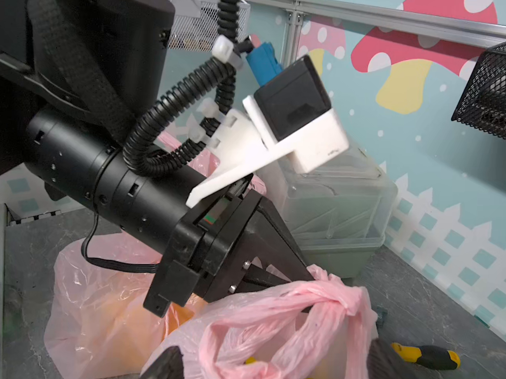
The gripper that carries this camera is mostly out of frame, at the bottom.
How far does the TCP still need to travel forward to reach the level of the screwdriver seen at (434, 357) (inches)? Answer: 8.8 in
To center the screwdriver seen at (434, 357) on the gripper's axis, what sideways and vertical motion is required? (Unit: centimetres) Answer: 26.1 cm to the right, 28.8 cm down
